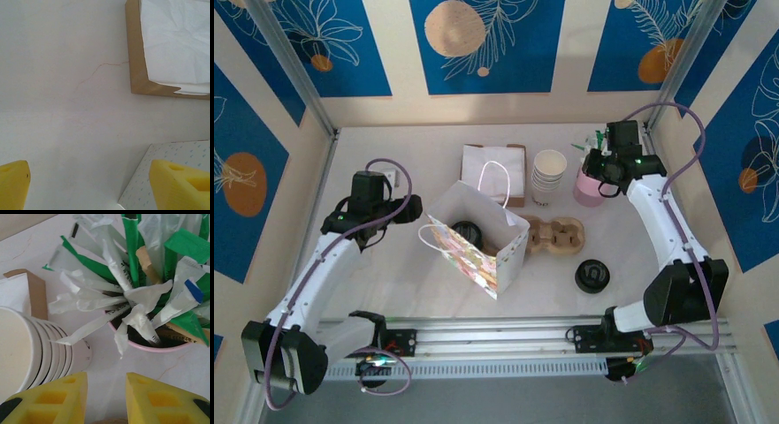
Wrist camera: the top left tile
Query: How far does the hand need to go straight ahead to be even with the brown tray at (178,48)?
(1) 60 millimeters
(2) 253 millimeters
(3) 123 millimeters
Result: (2)
Query: For the brown tray at (178,48), what's the left/right correction for the gripper?
(1) 162 millimeters right
(2) 162 millimeters left
Result: (1)
